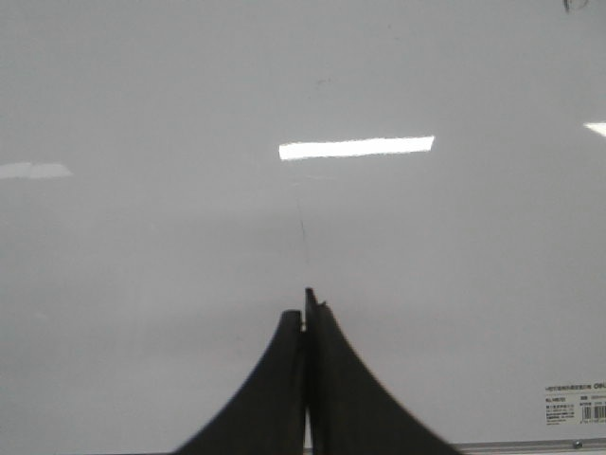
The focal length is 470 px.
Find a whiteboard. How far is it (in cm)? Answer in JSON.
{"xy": [142, 265], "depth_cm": 32.5}
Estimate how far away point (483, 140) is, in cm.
30.7
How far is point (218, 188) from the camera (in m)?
0.318
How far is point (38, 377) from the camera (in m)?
0.337
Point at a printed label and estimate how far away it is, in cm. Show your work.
Location: (574, 398)
Edges: (575, 384), (576, 423)
Span in pixels = √((576 - 575)² + (423 - 384)²) = 39 px
Actual span ≈ 2.6 cm
Depth = focal length × actual span / span in pixels = 470 × 2.6 / 39 = 31.3 cm
